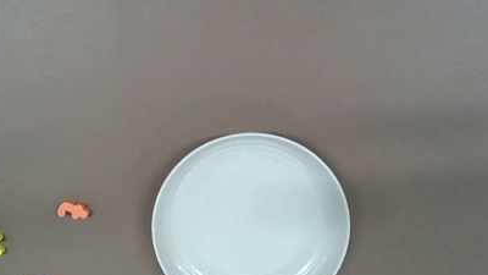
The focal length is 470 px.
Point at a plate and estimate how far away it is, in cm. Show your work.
Location: (250, 218)
Edges: (153, 226), (349, 226)
Size in pixels = 349 - 153 = 196 px
Actual size ≈ 19.8 cm
Distance = focal length · actual size / size in pixels = 470 · 19.8 / 196 = 47.5 cm
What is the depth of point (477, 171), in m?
0.484
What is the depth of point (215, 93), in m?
0.476
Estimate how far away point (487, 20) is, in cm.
46.1
